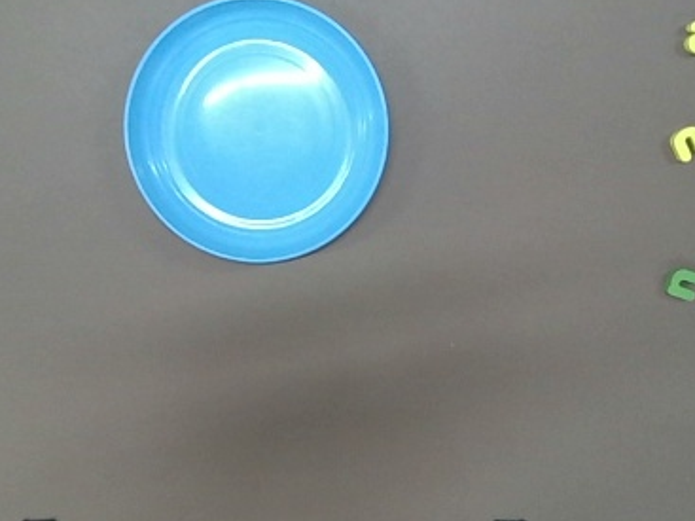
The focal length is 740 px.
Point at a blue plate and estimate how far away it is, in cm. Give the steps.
Location: (256, 122)
Edge pixels: (125, 128), (387, 128)
Size in the image = 387 − 125 = 262 px
Physical size ≈ 19.5 cm
Distance from the camera = focal length × physical size / size in the image = 740 × 19.5 / 262 = 55.1 cm
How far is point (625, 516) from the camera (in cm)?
62.6
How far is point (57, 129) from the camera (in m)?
0.569
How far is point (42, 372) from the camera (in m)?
0.602
